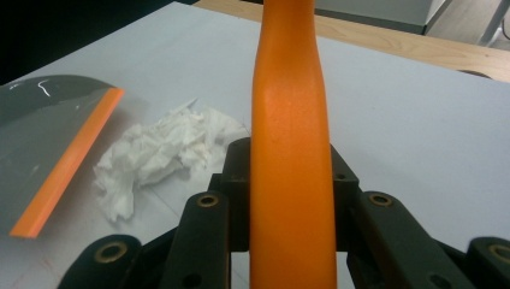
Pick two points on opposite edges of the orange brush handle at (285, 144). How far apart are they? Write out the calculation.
Physical size ≈ 2.2 cm
Endpoints: (251, 144), (328, 144)
Apparent size = 328 - 251 = 77 px
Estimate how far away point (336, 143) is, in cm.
24.0
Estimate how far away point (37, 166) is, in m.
0.27
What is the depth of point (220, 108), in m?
0.30
